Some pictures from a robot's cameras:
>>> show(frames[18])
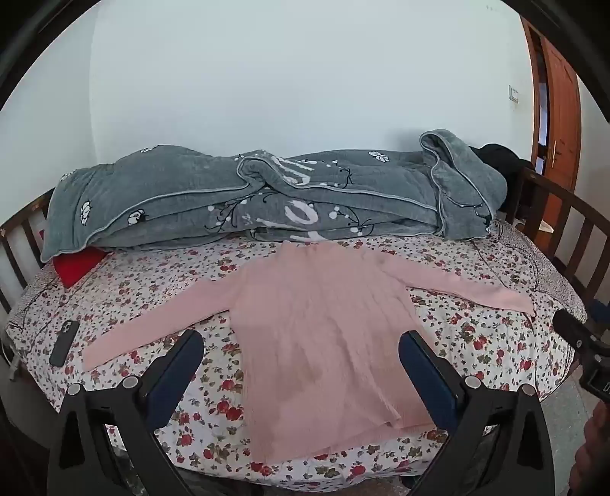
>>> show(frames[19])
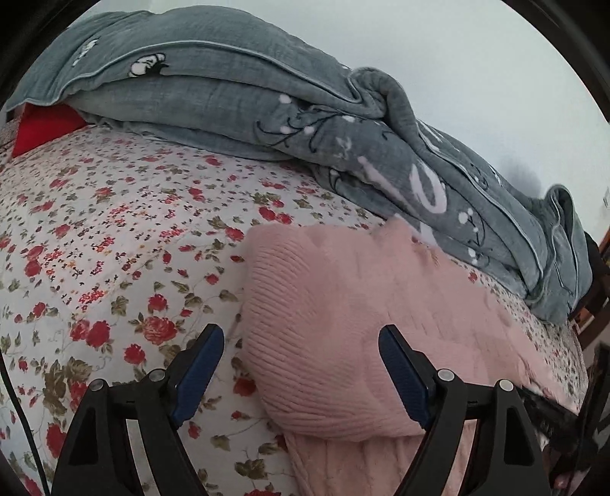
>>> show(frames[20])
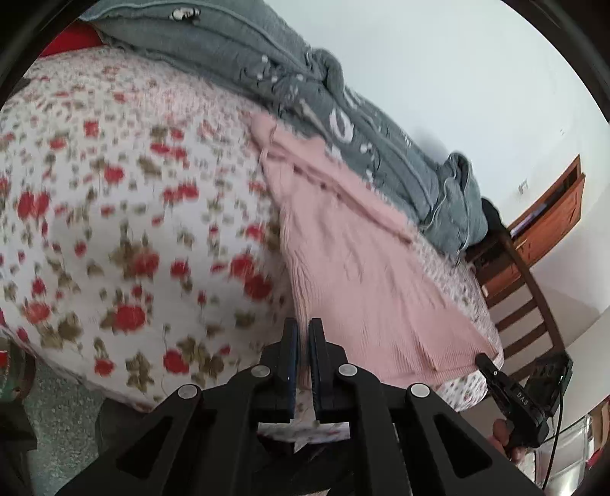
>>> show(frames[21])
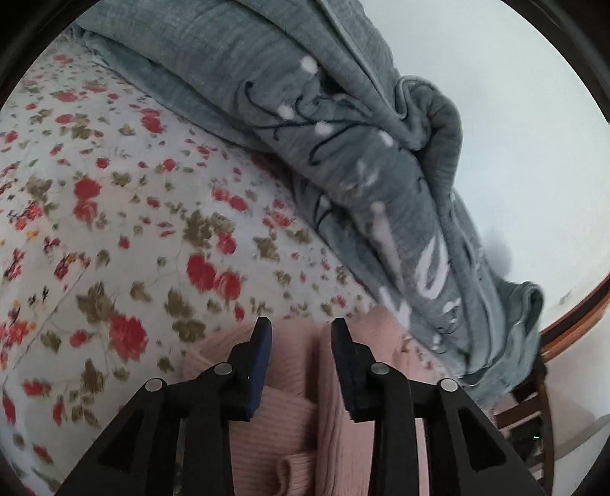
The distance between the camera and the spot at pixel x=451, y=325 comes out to 32.8 centimetres.
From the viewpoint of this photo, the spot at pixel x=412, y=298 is 28.6 centimetres away.
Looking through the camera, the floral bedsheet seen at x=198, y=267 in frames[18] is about 60.1 centimetres away.
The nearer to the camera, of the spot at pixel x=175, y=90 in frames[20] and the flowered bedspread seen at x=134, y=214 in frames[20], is the flowered bedspread seen at x=134, y=214 in frames[20].
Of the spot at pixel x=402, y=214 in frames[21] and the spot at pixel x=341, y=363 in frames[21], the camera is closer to the spot at pixel x=341, y=363 in frames[21].
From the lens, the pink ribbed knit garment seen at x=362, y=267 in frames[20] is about 25.8 centimetres away.
